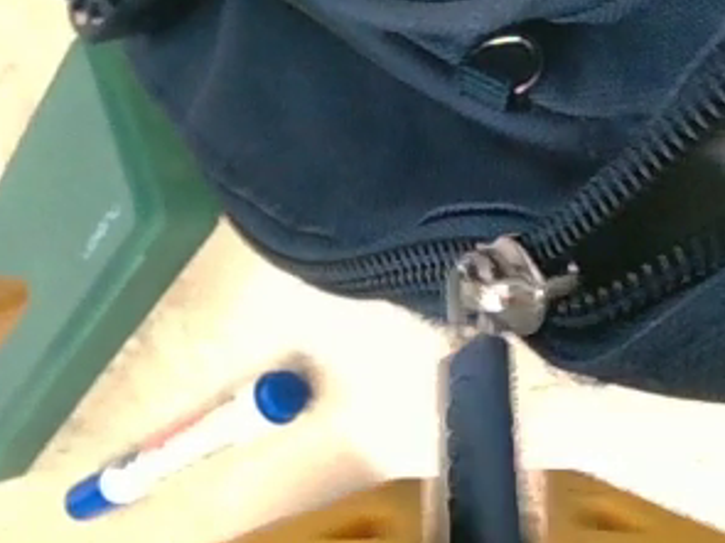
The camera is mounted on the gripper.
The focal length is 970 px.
Could you tell me how far apart the spot at pixel (x=325, y=428) and the spot at pixel (x=222, y=266) really are in cm? Answer in a sentence. Answer: As the crow flies, the spot at pixel (x=325, y=428) to the spot at pixel (x=222, y=266) is 6.2 centimeters.
Please tell me whether the spot at pixel (x=495, y=104) or the spot at pixel (x=323, y=529) is farther from the camera. Answer in a sentence. Answer: Of the spot at pixel (x=495, y=104) and the spot at pixel (x=323, y=529), the more distant from the viewpoint is the spot at pixel (x=495, y=104).
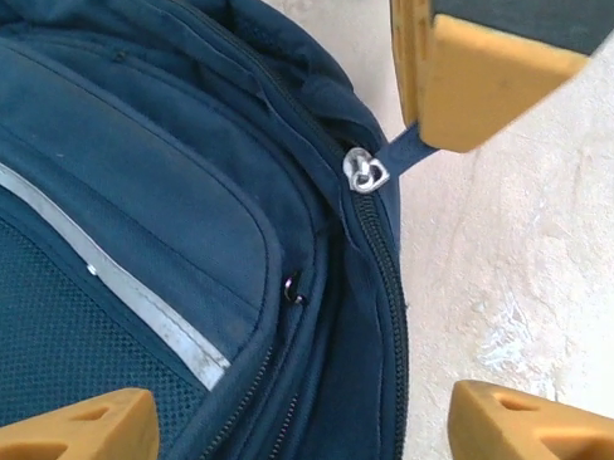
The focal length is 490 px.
Could you tell me how far apart the spot at pixel (x=351, y=181) and the spot at pixel (x=463, y=10) really are in cm? Answer in a sentence. Answer: As the crow flies, the spot at pixel (x=351, y=181) to the spot at pixel (x=463, y=10) is 5.7 centimeters.
Please tell me whether the spot at pixel (x=316, y=341) or the spot at pixel (x=82, y=6) is farther from the camera. Answer in a sentence. Answer: Of the spot at pixel (x=316, y=341) and the spot at pixel (x=82, y=6), the more distant from the viewpoint is the spot at pixel (x=82, y=6).
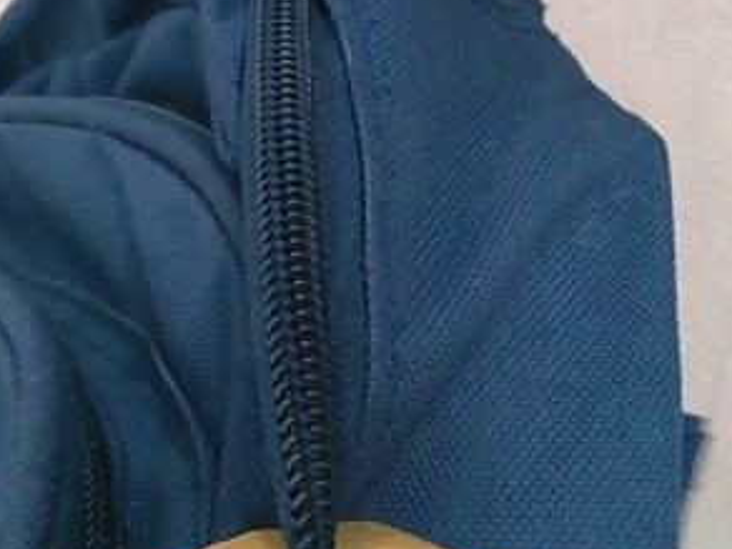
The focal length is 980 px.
Could you tell me how far apart the spot at pixel (x=226, y=186) and the spot at pixel (x=728, y=542) really are in cm? Answer in a sentence. Answer: As the crow flies, the spot at pixel (x=226, y=186) to the spot at pixel (x=728, y=542) is 13.7 centimeters.
Please tell me whether the spot at pixel (x=226, y=186) or the spot at pixel (x=372, y=462) is farther from the camera. Answer in a sentence. Answer: Of the spot at pixel (x=226, y=186) and the spot at pixel (x=372, y=462), the more distant from the viewpoint is the spot at pixel (x=226, y=186).
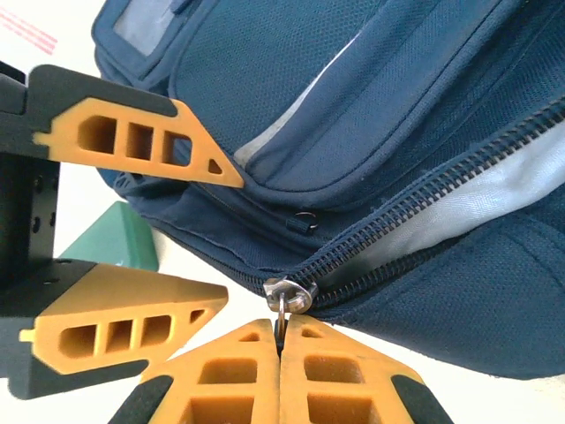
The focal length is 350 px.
Could you tell me how far apart the spot at pixel (x=450, y=17) and the spot at pixel (x=276, y=175) really are in cm? Answer in a sentence. Answer: As the crow flies, the spot at pixel (x=450, y=17) to the spot at pixel (x=276, y=175) is 8.0 centimeters.
